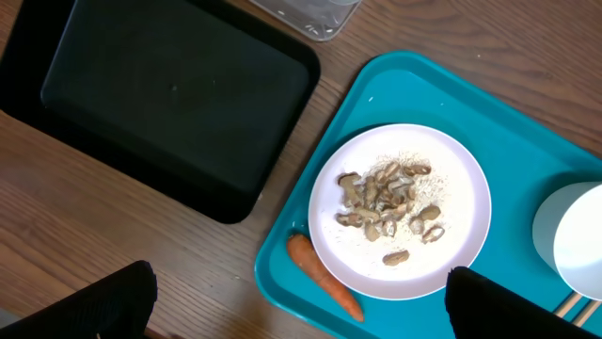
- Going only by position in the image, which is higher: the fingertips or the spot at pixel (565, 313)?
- The fingertips.
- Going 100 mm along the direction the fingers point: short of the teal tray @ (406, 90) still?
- Yes.
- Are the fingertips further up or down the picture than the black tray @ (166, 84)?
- Down.
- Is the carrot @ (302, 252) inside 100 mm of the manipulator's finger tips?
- No.
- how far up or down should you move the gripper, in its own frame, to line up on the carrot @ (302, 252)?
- Down: 140 mm.
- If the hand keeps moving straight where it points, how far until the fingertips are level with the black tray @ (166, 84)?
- 253 mm.
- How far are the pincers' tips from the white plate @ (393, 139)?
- 244 mm.
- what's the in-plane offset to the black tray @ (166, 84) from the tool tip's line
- Left: 141 mm, up: 13 mm.
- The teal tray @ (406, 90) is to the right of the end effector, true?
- Yes.
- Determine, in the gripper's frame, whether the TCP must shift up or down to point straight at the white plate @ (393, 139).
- Down.
